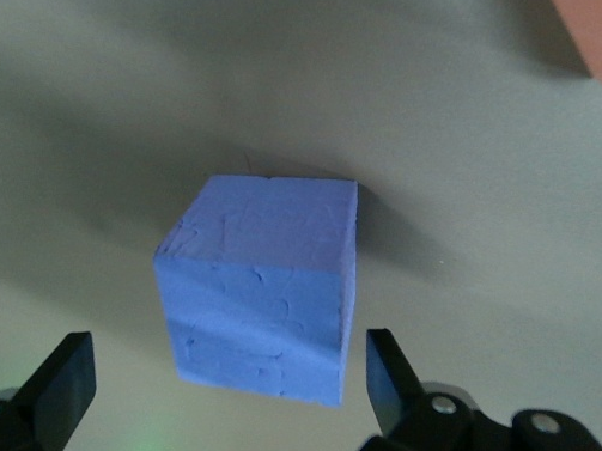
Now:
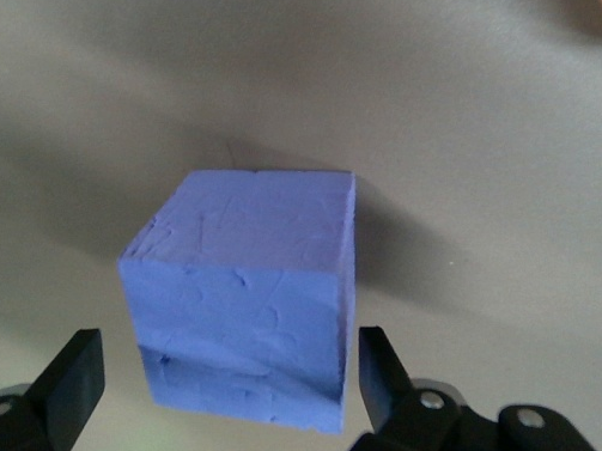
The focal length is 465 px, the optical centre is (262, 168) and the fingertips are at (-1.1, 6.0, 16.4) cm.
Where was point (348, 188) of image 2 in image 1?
[351, 196]
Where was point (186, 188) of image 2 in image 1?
[207, 192]
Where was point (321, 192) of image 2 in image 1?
[327, 198]
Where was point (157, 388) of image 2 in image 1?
[182, 365]
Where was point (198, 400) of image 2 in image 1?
[217, 376]
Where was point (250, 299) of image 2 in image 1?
[266, 292]
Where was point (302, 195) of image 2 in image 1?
[310, 201]
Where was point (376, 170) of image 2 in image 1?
[377, 177]
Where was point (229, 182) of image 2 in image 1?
[246, 187]
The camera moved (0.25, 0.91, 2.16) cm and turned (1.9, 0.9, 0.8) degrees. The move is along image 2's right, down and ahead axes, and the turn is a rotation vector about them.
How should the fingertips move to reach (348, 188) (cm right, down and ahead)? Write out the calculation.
In image 1: (351, 196)
Lens distortion: small
With the camera's turn undone = (351, 196) rotated by (-1.9, -0.9, -0.8) degrees = (344, 210)
Parallax in y = 210 - 188 = 22 px
Pixels from centre = 210 - 168 = 42 px
Depth = (focal length × move down - pixels from centre × move ahead) / parallax = (465 × 0.91 - 42 × 2.16) / 22 = (423.15 - 90.72) / 22 = 332.43 / 22 = 15.1 cm
Right of the camera = (x - centre x) × depth / focal length = (348 - 262) × 15.1 / 465 = 2.8 cm
Down from the camera = (y - centre y) × depth / focal length = (188 - 168) × 15.1 / 465 = 0.6 cm
From the fingertips = (right, down, depth) - fingertips = (2.8, 0.6, 15.1) - (-1.1, 6.0, 16.4) = (3.9, -5.4, -1.3) cm
Is that point where the fingertips would close? no
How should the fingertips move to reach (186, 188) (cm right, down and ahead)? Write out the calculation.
In image 1: (207, 192)
Lens distortion: small
With the camera's turn undone = (207, 192) rotated by (-1.9, -0.9, -0.8) degrees = (200, 208)
Parallax in y = 208 - 188 = 20 px
Pixels from centre = 208 - 168 = 40 px
Depth = (focal length × move down - pixels from centre × move ahead) / parallax = (465 × 0.91 - 40 × 2.16) / 20 = (423.15 - 86.4) / 20 = 336.75 / 20 = 16.8 cm
Right of the camera = (x - centre x) × depth / focal length = (186 - 262) × 16.8 / 465 = -2.7 cm
Down from the camera = (y - centre y) × depth / focal length = (188 - 168) × 16.8 / 465 = 0.7 cm
From the fingertips = (right, down, depth) - fingertips = (-2.7, 0.7, 16.8) - (-1.1, 6.0, 16.4) = (-1.6, -5.3, 0.4) cm
Is that point where the fingertips would close? no
